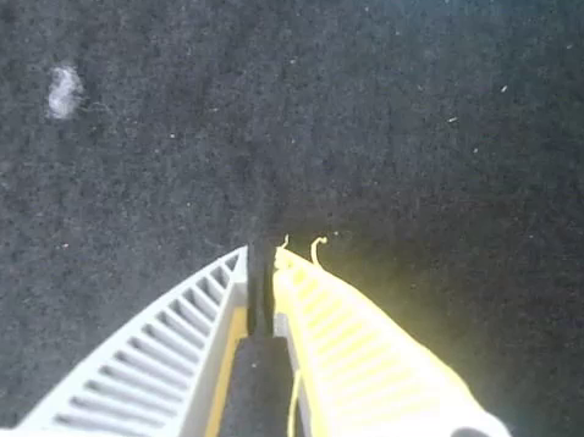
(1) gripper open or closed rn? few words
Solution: Closed, or very nearly
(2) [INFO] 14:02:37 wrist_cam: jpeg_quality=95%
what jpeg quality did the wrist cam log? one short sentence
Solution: The log shows a JPEG quality of 95%.
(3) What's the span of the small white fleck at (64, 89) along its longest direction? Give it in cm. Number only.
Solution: 1.5
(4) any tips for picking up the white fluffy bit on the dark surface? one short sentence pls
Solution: Pinch it lightly with the fingertips close to the surface, since it looks soft and wispy.
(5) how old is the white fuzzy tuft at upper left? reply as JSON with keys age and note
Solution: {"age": null, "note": "can't tell age from a photo"}
